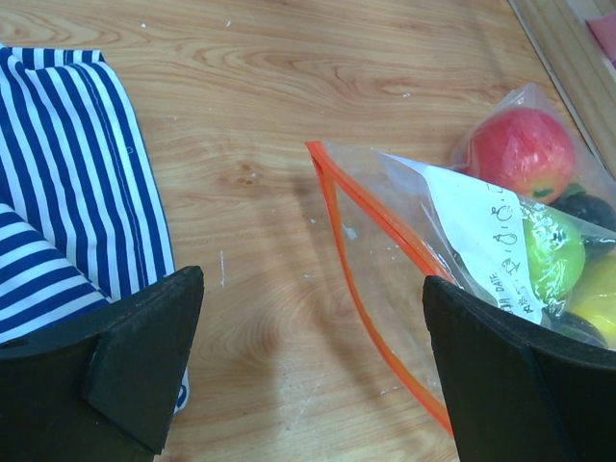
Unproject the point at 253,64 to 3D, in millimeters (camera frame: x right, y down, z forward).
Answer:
(-47, -133, 291)

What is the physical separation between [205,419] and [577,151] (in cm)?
32.3

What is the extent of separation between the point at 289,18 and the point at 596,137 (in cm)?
37.1

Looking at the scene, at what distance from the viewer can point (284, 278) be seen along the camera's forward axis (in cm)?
23.8

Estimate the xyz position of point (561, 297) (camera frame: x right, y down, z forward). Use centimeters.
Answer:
(15.4, 3.9, 23.1)

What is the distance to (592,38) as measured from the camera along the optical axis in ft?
1.379

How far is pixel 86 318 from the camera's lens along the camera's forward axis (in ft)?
0.305

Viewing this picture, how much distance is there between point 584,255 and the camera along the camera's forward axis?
0.850ft

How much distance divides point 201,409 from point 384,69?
0.313 meters

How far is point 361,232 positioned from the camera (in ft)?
0.894

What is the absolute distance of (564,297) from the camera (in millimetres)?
233

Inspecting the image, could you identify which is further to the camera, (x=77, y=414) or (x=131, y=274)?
(x=131, y=274)

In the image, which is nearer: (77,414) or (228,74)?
(77,414)

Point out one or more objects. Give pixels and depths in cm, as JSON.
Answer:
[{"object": "light green fruit", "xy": [549, 250], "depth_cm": 23.0}, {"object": "red apple", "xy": [520, 148], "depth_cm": 27.5}]

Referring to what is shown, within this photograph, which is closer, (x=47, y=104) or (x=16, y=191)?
(x=16, y=191)

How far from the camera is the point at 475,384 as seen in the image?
100 millimetres

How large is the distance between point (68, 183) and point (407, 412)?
0.783 ft

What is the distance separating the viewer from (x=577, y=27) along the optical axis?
429 millimetres
